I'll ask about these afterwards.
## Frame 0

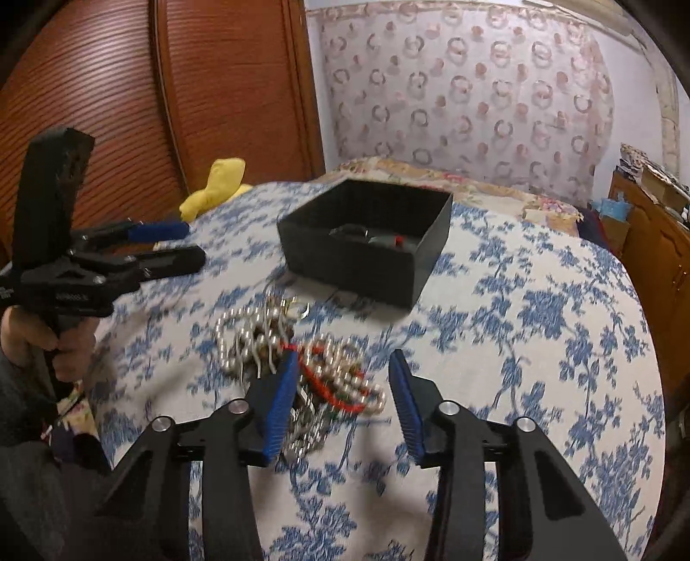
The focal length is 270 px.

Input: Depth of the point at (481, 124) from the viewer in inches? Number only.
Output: 57.7
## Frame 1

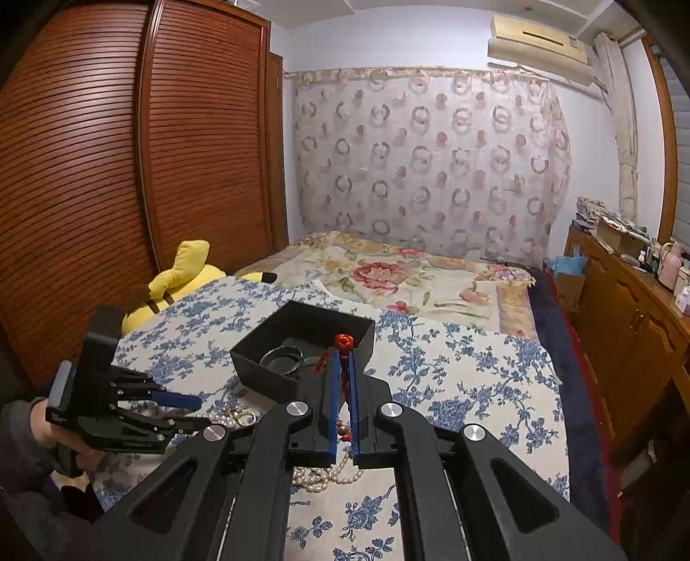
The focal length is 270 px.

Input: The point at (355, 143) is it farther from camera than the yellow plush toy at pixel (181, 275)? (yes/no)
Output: Yes.
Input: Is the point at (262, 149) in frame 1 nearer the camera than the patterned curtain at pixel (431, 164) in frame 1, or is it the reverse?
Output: point at (262, 149) in frame 1
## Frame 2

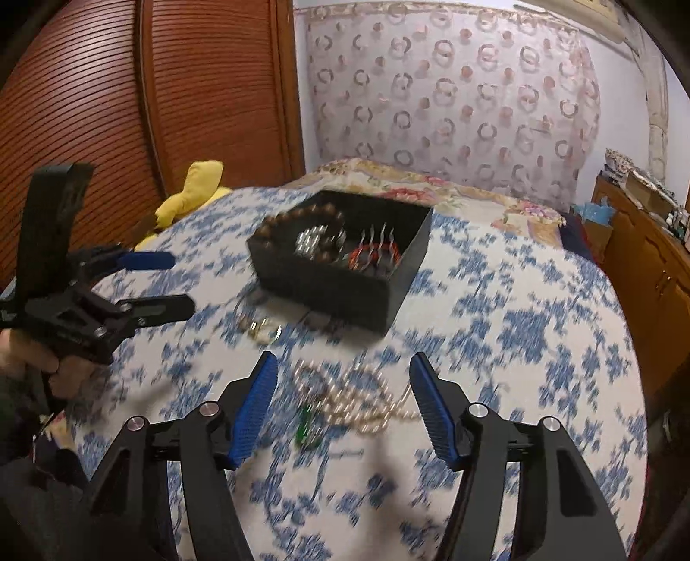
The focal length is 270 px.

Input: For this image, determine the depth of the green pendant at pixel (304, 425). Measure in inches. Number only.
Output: 5.9
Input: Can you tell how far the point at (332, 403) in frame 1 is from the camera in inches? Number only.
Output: 3.3
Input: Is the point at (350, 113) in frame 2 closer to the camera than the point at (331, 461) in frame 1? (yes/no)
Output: No.
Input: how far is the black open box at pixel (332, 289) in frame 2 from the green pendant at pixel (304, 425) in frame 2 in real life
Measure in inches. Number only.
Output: 3.8
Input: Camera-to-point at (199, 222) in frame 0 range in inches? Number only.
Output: 16.3
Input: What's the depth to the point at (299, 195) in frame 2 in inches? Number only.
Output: 17.0
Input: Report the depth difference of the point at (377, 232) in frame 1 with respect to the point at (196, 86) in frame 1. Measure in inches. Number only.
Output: 59.0
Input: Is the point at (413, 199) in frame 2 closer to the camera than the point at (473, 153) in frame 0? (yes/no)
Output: Yes.
